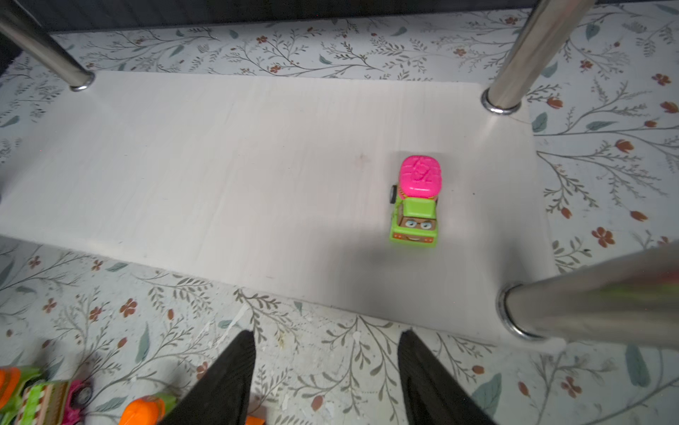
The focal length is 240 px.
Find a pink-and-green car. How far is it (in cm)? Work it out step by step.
Location: (416, 191)
Edges: (412, 244), (418, 155)
Size in pixels = sqrt((418 - 412)^2 + (244 - 155)^2) = 89 px
Physical size: about 5.4 cm
Distance from the camera = focal length * physical size / size in pixels = 240 * 5.4 / 89 = 14.6 cm
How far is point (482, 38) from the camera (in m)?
0.327
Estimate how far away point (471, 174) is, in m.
0.180
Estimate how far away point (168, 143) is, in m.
0.232
